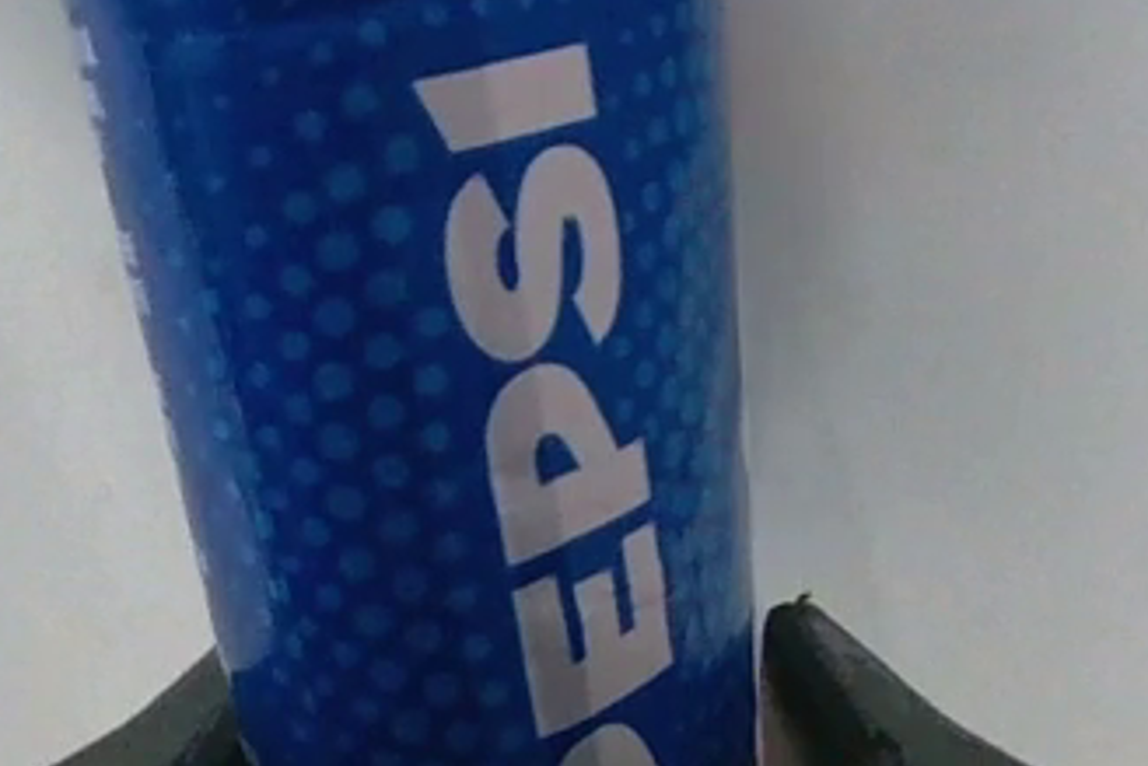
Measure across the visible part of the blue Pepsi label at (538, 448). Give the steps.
Physical size ~ 3.7 cm
Edges: (188, 498), (735, 420)
Size in the image = sqrt((735 - 188)**2 + (498 - 420)**2) = 553 px
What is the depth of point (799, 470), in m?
0.162
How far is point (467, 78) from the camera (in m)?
0.085
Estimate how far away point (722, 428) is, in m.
0.106
